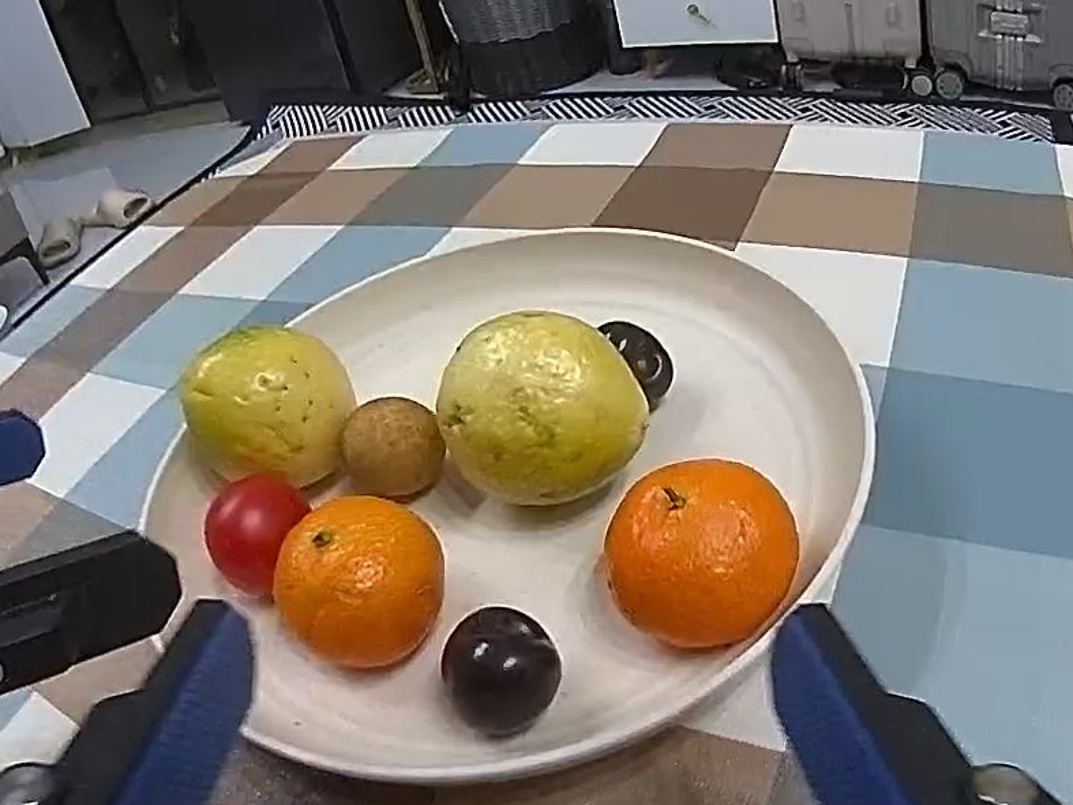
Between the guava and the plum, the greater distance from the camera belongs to the guava.
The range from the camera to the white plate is 25.1 centimetres.
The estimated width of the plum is 2.7 centimetres.
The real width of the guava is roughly 5.2 centimetres.
